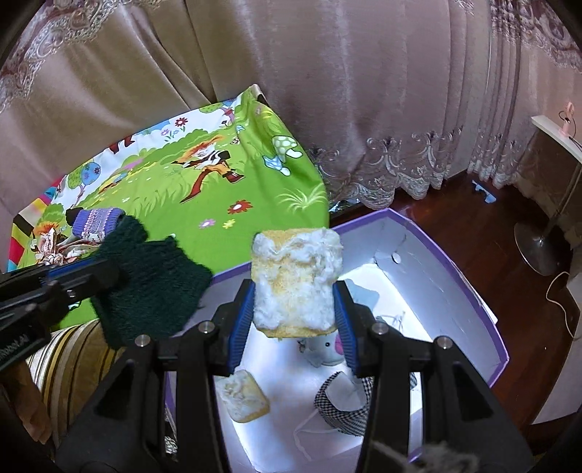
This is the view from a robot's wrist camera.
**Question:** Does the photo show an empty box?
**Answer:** No

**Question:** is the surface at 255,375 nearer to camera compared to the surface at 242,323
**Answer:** No

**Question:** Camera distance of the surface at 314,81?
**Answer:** 55.4 centimetres

